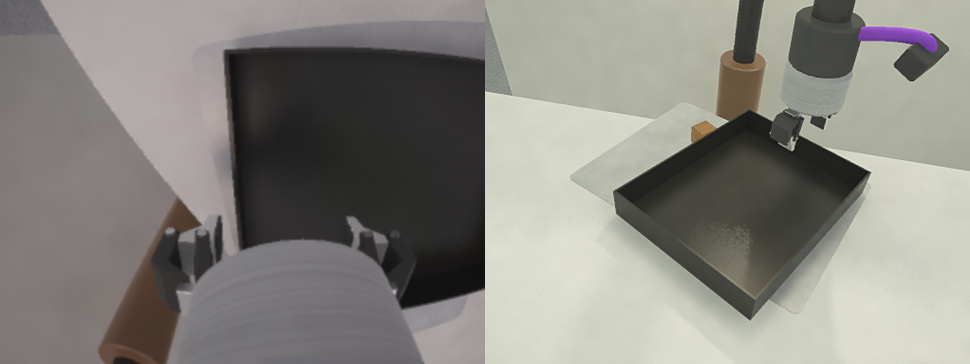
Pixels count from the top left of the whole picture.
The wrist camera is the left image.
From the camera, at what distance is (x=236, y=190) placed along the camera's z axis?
171 mm

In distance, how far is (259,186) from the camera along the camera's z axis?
8.17 inches

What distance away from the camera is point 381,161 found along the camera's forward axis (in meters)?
0.193

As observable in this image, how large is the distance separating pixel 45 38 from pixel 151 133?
78.5 cm

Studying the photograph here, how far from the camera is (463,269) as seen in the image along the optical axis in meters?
0.232

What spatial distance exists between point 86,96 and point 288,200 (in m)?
0.768

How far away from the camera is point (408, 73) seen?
0.166 metres

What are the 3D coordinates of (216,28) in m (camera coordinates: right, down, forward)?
(-0.017, -0.096, 0.167)

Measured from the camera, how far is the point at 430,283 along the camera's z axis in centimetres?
22.8

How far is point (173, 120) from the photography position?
7.68 inches

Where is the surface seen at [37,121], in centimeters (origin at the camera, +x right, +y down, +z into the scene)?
(-45.8, -12.4, 53.9)

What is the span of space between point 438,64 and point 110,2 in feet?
0.755

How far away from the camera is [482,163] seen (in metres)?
0.187
